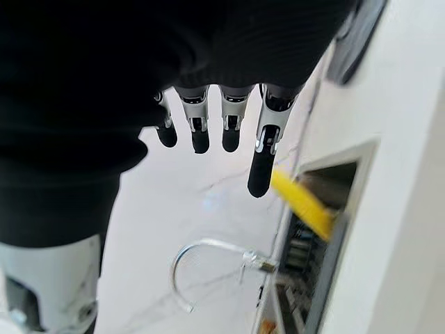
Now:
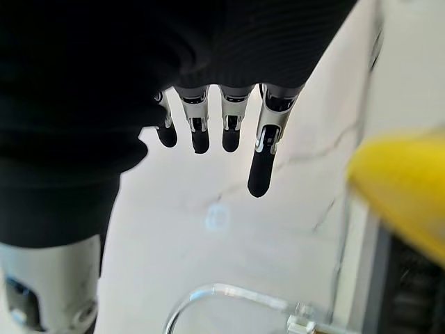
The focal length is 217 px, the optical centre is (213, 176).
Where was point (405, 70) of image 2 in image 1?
[319, 120]
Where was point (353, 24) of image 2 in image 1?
hidden
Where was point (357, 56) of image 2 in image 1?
[306, 99]
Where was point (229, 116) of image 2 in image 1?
on the gripper
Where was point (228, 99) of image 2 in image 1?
on the gripper
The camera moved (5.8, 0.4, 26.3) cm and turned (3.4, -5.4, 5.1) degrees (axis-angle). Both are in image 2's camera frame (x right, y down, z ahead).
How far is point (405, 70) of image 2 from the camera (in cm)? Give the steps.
Same point in image 1: (319, 120)
Lens distortion: small
Corrected for the turn = (319, 120) rotated by (-3.4, 5.4, -5.1) degrees = (339, 121)
Parallax in x = 339 − 405 = -66 px
Pixels from centre = 339 − 213 = 126 px
Depth = (focal length × move right − pixels from centre × move ahead) / parallax = (217 × 5.8 − 126 × 26.3) / (-66) = (1258.6 − 3313.8) / (-66) = -2055.2 / (-66) = 31.1 cm
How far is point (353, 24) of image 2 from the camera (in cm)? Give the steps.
Same point in image 1: hidden, so can't triangulate
Depth by eye ≈ 46.9 cm
